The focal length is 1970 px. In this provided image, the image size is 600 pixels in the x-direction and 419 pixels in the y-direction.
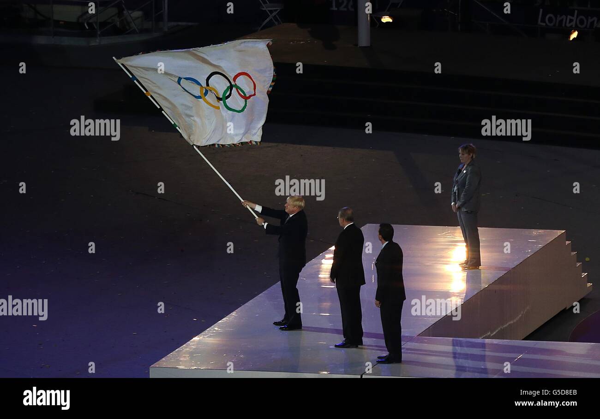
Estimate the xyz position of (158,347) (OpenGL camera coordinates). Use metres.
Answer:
(-1.52, -1.49, -21.16)

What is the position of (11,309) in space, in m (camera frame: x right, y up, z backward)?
(-3.39, -1.18, -23.19)

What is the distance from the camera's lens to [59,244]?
91.7 ft

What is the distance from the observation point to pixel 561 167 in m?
33.9

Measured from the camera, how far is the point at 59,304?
2361 centimetres

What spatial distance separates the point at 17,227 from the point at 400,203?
19.8 feet

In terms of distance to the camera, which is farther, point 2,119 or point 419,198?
point 2,119

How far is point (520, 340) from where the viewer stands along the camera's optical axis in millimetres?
19016

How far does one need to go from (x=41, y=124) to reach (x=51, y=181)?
729 centimetres

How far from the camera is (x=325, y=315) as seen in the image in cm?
2044

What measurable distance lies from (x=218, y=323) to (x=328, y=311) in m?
1.27

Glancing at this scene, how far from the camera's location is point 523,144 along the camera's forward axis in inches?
1452

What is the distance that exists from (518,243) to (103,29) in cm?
2728

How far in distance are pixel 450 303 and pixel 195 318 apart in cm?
350

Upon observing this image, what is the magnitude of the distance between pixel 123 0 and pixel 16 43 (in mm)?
3092

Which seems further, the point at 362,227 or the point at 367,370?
the point at 362,227

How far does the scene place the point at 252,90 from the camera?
22297 mm

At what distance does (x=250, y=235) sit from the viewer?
28.6 m

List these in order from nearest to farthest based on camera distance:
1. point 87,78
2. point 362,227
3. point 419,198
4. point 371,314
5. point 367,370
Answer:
point 367,370
point 371,314
point 362,227
point 419,198
point 87,78

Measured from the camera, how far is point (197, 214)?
3047 cm

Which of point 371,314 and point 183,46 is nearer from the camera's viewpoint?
point 371,314

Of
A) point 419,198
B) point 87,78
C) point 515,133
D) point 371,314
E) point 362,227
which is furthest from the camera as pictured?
point 87,78

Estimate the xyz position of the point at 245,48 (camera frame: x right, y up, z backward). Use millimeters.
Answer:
(-605, 1783, -21828)
